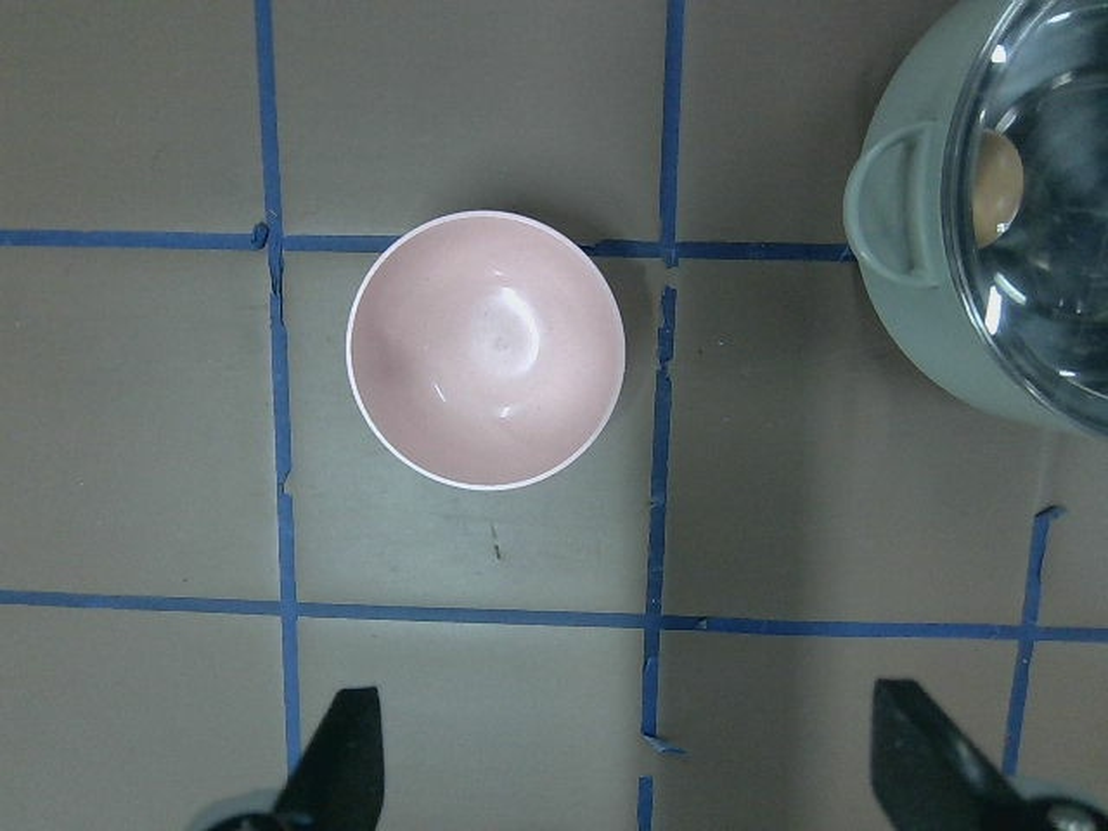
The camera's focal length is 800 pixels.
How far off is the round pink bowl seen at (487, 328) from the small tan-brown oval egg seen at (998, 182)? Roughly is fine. ~281 millimetres
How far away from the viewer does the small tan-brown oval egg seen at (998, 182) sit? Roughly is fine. 394 millimetres, roughly.
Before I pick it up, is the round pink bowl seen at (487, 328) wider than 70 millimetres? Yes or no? Yes.
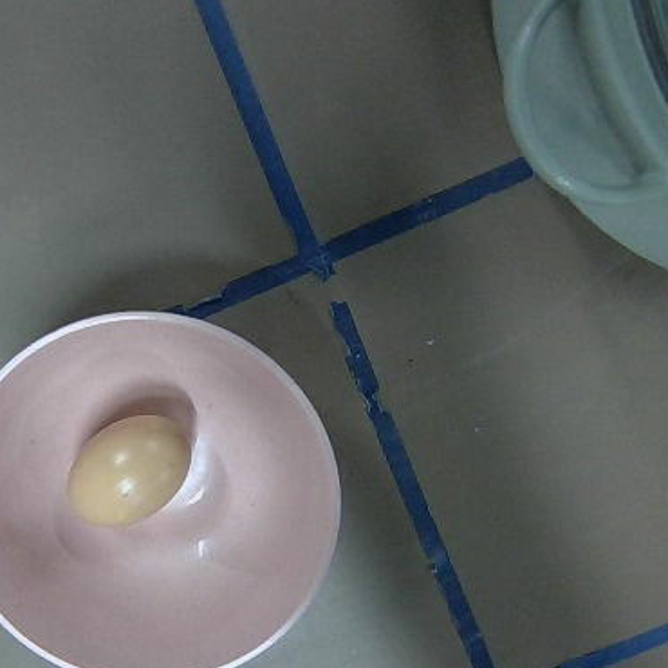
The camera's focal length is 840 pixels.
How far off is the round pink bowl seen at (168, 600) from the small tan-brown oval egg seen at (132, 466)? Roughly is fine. ~69 millimetres
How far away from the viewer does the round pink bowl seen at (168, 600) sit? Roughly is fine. 379 millimetres, roughly.
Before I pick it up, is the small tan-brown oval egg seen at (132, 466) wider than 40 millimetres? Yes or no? Yes.
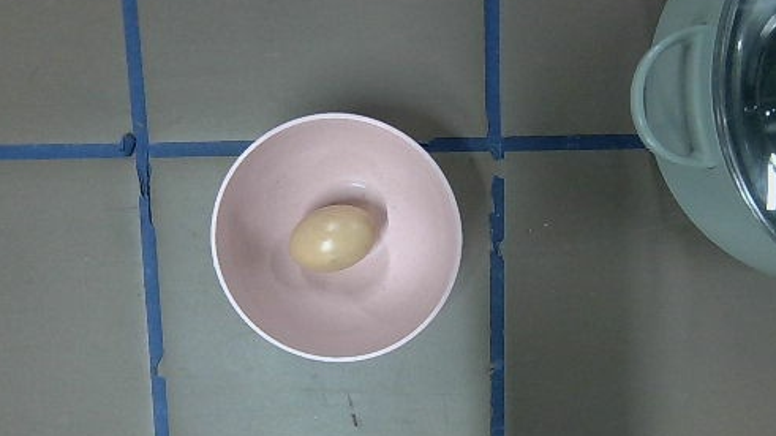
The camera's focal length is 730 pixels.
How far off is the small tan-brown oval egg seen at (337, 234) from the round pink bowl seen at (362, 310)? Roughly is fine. ~60 millimetres
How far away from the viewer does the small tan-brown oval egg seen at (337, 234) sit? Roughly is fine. 467 millimetres, roughly.
